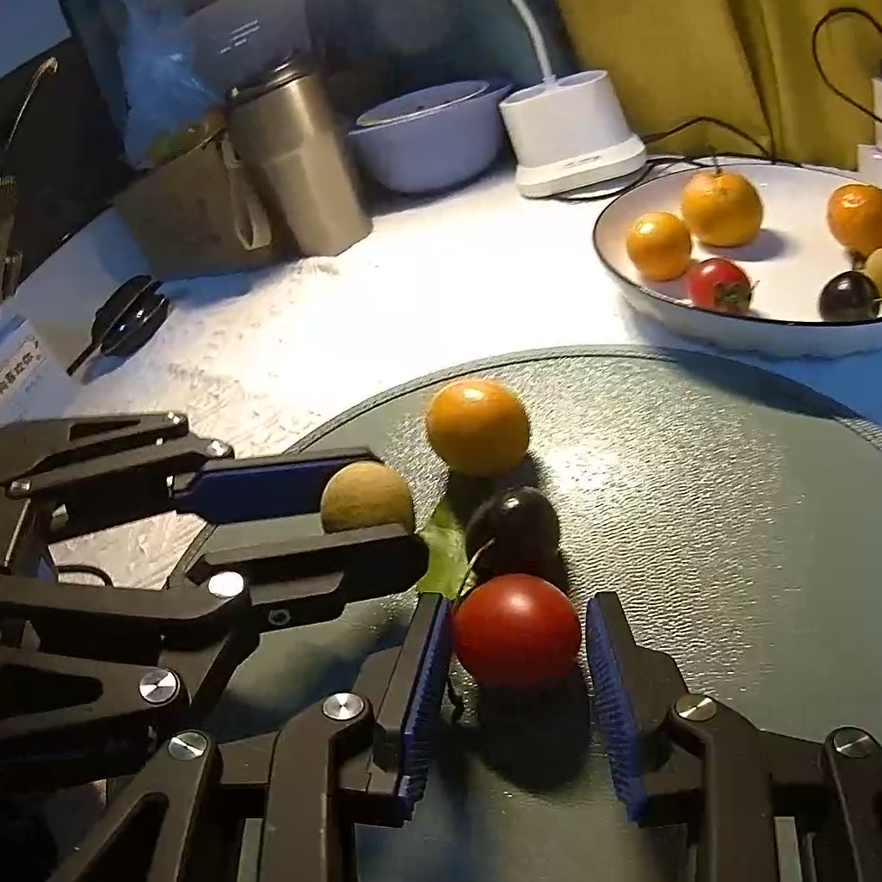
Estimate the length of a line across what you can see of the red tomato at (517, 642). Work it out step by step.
Real span ≈ 2.6 cm
Endpoints: (517, 574), (517, 687)
Span in pixels = 687 - 574 = 113 px
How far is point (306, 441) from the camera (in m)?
0.225
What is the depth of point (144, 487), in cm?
12.1
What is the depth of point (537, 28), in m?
0.301
